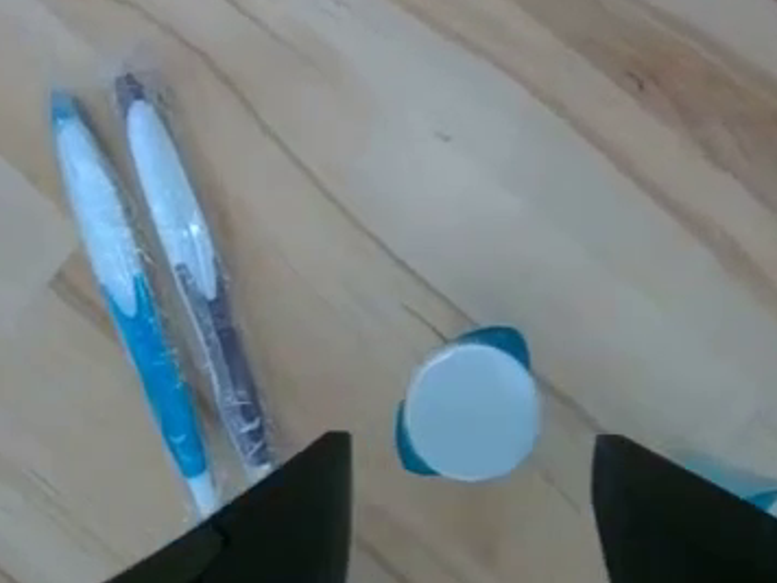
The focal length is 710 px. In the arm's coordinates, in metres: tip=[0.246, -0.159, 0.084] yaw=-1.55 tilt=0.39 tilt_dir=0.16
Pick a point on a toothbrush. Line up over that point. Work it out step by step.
Toothbrush: at (92, 193)
Where the gripper would land: (472, 452)
Gap right in the image ≈ -0.108 m
Gap up in the image ≈ 0.063 m
Image right, in the arm's axes = (cos(yaw), sin(yaw)) = (cos(-1.55), sin(-1.55)) = (0.021, -1.000)
Image up, in the arm's axes = (-sin(yaw), cos(yaw)) = (1.000, 0.021)
Move = gap right · image right + gap up · image up = -0.108 · (0.021, -1.000) + 0.063 · (1.000, 0.021) = (0.061, 0.109) m
New position = tip + move = (0.246, -0.159) + (0.061, 0.109) = (0.307, -0.050) m
Distance to move = √(0.061² + 0.109²) = 0.125 m
Already lined up (within 0.02 m)? 0.125 ≥ 0.02, so no
